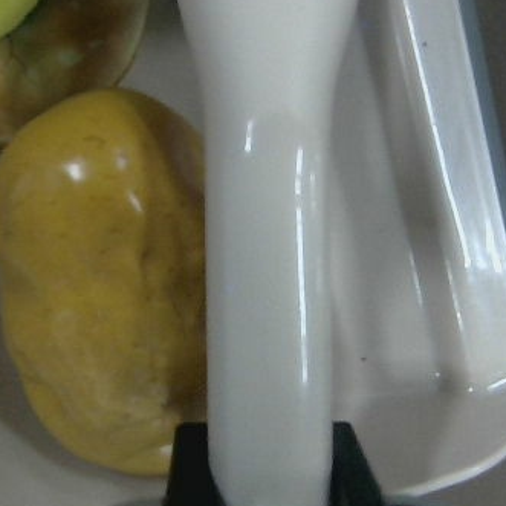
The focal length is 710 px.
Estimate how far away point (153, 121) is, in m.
0.140
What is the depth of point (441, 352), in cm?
20.6
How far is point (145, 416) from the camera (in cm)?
14.7
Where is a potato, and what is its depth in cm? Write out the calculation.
Location: (103, 317)
Opposite edges: (95, 91), (99, 465)
Apparent span = sqrt((99 - 95)^2 + (465 - 91)^2) = 374 px
True span ≈ 8.2 cm
Distance from the camera = focal length * true span / apparent span = 710 * 8.2 / 374 = 15.6 cm
